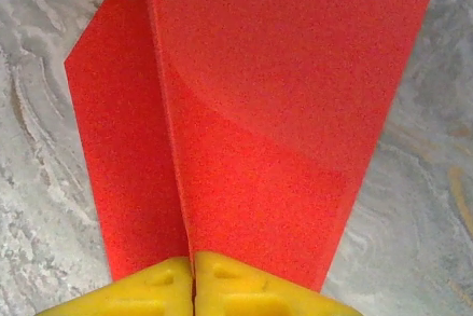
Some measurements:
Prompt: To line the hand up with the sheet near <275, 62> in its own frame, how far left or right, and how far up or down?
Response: 2.5 cm right, 3.3 cm up

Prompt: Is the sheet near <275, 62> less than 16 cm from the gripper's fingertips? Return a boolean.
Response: True

